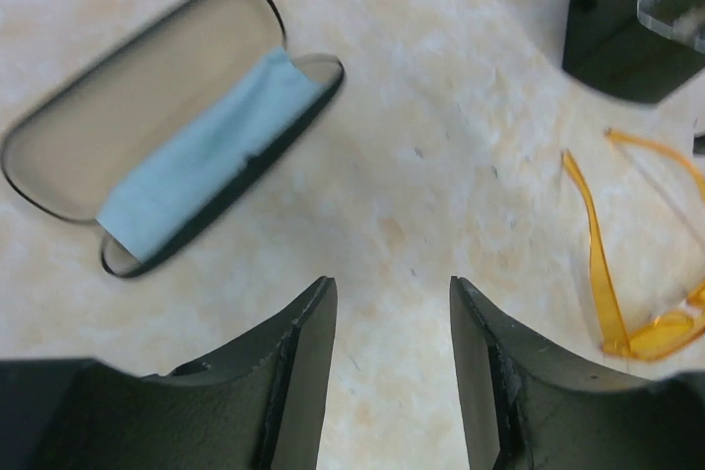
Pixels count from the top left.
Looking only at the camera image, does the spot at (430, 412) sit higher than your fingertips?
No
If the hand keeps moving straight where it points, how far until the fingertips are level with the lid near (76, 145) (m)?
About 0.106 m
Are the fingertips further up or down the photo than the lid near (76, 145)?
Down
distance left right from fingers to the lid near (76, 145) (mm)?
175 mm to the left
